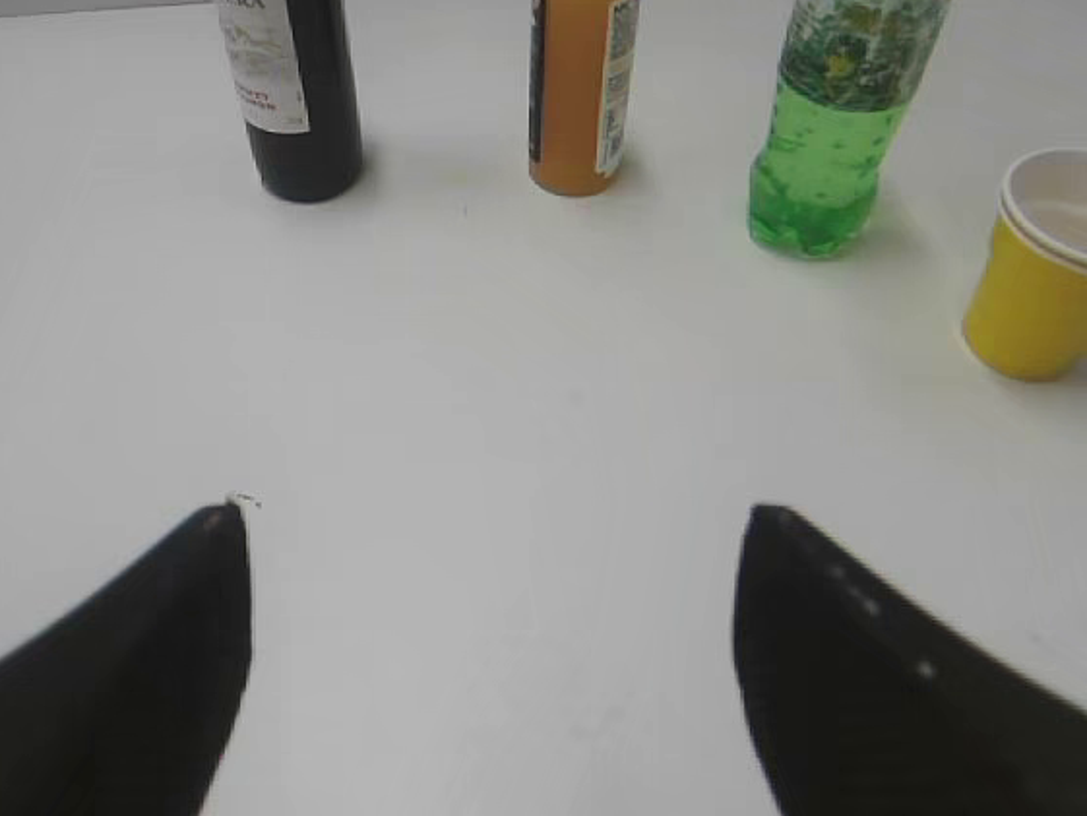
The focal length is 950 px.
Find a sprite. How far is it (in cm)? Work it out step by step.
Location: (845, 78)
Opposite edges: (784, 45), (921, 80)
Apparent size = √((921 − 784)² + (80 − 45)²) = 141 px
Physical size ≈ 5.6 cm
Depth = focal length × physical size ÷ apparent size = 950 × 5.6 ÷ 141 = 37.7 cm
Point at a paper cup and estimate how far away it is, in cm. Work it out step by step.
Location: (1029, 285)
Opposite edges: (1024, 156), (1024, 380)
Apparent size = 380 − 156 = 224 px
Physical size ≈ 9.6 cm
Depth = focal length × physical size ÷ apparent size = 950 × 9.6 ÷ 224 = 40.7 cm
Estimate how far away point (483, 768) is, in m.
0.317
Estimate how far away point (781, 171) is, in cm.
43.7
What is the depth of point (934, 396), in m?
0.413
